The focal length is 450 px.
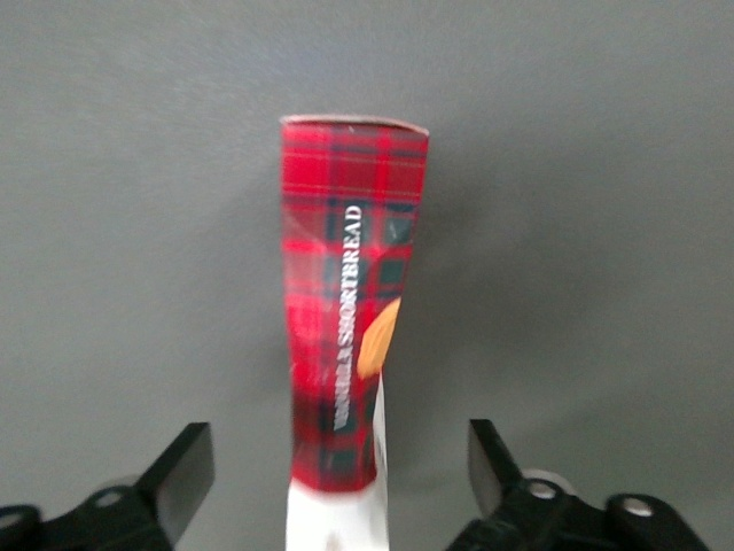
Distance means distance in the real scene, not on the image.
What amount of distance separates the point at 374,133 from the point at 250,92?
10.1 cm

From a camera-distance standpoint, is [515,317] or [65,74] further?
[515,317]

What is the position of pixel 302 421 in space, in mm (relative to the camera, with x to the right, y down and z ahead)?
(-24, 50, 157)

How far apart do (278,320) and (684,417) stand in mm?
266

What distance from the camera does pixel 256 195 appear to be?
0.710 feet

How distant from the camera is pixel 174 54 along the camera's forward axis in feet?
0.633

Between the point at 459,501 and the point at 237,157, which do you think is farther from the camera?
the point at 459,501

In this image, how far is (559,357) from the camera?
10.33 inches

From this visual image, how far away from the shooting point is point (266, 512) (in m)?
0.286

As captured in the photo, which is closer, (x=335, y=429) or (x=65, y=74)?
(x=335, y=429)

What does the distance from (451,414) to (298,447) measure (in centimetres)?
13.4

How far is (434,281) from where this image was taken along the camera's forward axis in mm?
239

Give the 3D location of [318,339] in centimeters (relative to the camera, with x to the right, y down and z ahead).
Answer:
(-1.7, 1.9, 14.4)

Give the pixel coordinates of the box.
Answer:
(350, 299)

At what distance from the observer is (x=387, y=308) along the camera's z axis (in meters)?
0.147

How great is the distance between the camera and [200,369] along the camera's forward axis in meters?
0.246

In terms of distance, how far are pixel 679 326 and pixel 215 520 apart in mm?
312

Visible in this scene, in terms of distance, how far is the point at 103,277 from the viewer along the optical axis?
0.735 feet
